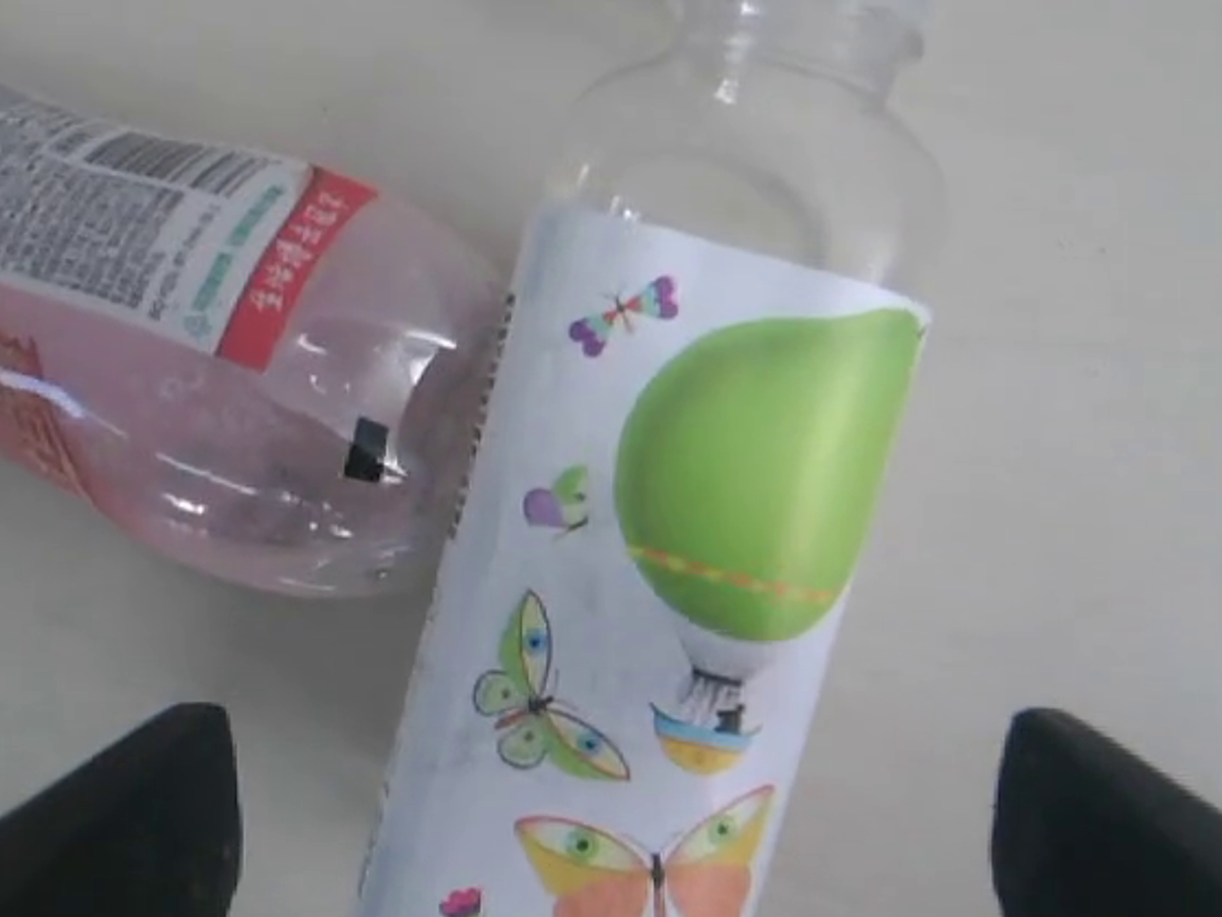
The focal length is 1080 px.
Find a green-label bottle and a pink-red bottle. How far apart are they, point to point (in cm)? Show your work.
Green-label bottle: pixel (674, 637), depth ≈ 15.0 cm
Pink-red bottle: pixel (180, 376), depth ≈ 15.4 cm
Gap in the image plane ≈ 7.9 cm
Depth gap = 15.4 - 15.0 = 0.4 cm
Straight-line distance = √(gap in the image plane² + depth gap²) = √(7.9² + 0.4²) = 7.9 cm
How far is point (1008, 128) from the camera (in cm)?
20.4
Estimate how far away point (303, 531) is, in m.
0.166
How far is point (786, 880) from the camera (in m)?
0.220
